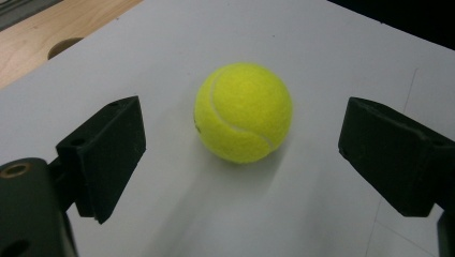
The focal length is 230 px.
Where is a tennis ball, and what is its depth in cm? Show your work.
Pixel: (244, 103)
Edges: (243, 63), (243, 162)
Size in pixels = 162 - 63 = 99 px
Physical size ≈ 6.1 cm
Depth = focal length × physical size / size in pixels = 230 × 6.1 / 99 = 14.2 cm
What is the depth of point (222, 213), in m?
0.157
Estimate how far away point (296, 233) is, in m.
0.154
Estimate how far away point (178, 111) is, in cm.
19.6
